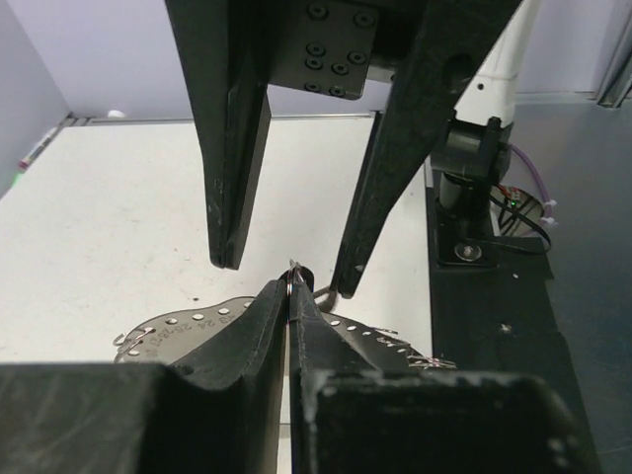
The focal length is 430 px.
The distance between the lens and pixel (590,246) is 52.3 centimeters.
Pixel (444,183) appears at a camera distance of 53.3 centimeters.
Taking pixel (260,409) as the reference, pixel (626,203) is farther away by 48.6 centimeters.
